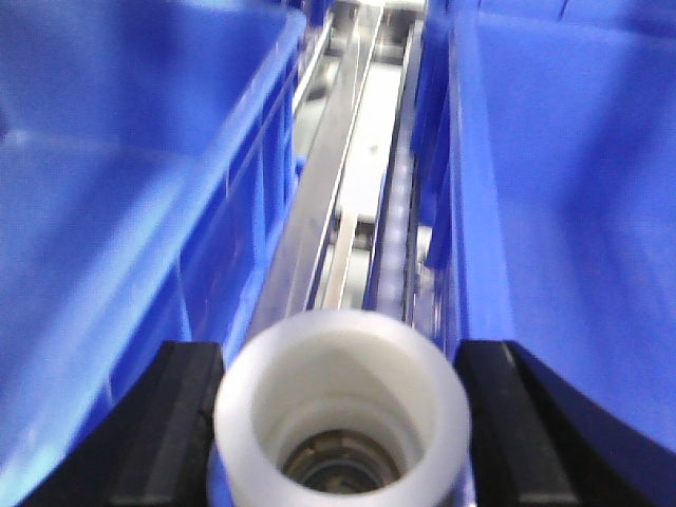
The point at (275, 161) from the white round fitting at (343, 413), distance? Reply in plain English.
The distance separating the point at (275, 161) and the white round fitting at (343, 413) is roughly 0.329 m.
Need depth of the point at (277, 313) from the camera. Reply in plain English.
In camera coordinates, the point at (277, 313) has a depth of 0.371 m.
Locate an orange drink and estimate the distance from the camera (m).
I don't see any orange drink in this image.
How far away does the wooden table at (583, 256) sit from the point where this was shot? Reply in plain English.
I can't tell, because I don't see any wooden table.
